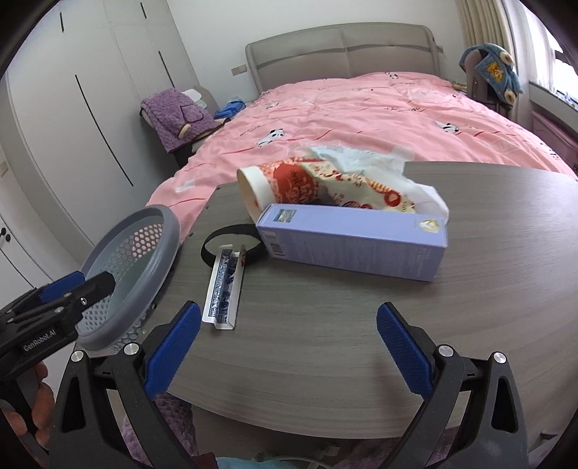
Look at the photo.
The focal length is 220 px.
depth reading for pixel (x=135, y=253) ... 38.0 cm.
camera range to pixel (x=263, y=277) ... 20.3 cm.
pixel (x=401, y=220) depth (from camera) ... 14.7 cm.
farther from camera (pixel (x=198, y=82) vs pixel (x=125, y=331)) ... Pixel (x=198, y=82).
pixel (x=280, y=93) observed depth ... 144.4 cm.
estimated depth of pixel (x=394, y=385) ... 11.1 cm.
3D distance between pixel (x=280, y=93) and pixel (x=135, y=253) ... 160.4 cm.
